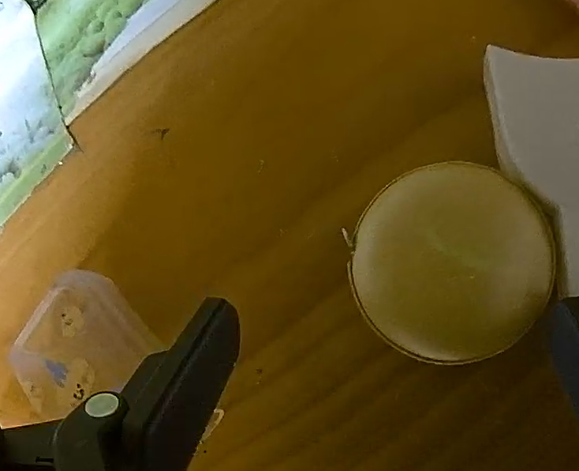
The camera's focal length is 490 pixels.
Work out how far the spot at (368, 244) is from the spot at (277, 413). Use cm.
roughly 5.8 cm

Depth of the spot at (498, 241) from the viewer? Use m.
roughly 0.112 m

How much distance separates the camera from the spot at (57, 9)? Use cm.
roughly 21.3 cm

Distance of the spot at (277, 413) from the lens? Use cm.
roughly 13.7 cm

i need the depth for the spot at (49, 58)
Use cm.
roughly 20.4 cm

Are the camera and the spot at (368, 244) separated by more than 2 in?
yes

